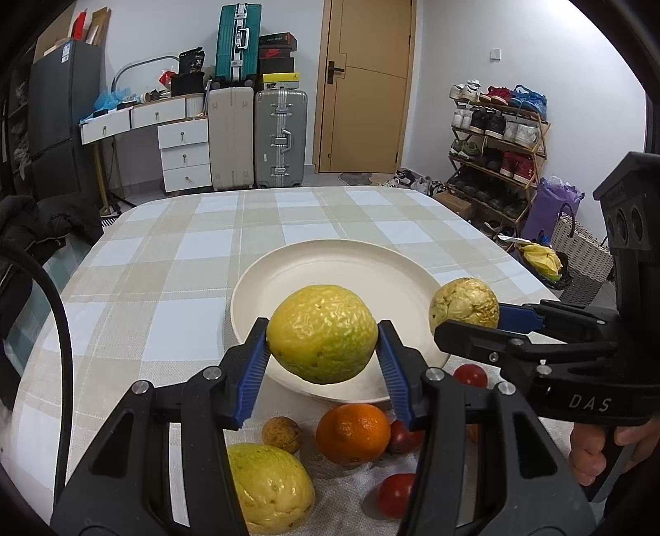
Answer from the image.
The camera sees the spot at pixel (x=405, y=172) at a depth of 272.3 cm.
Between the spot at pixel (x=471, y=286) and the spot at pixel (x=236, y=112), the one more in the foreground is the spot at pixel (x=471, y=286).
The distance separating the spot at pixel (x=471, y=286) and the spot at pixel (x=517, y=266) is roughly 33.8 cm.
